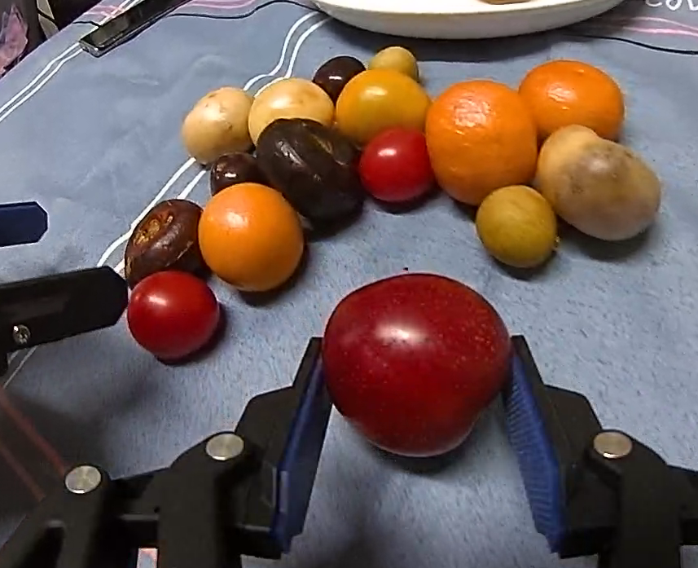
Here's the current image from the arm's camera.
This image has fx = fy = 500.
1. How far from the camera would you say the spot at (401, 379) is, in cm? Round it. Answer in a sentence.
I'd say 10 centimetres.
2. How far does the camera sit from the spot at (59, 357), in cm? Round it. Tell me briefly.
About 18 centimetres.
3. What's the camera depth reading for the spot at (237, 145), in cm? Round it. Answer in a sentence.
It's about 23 centimetres away.
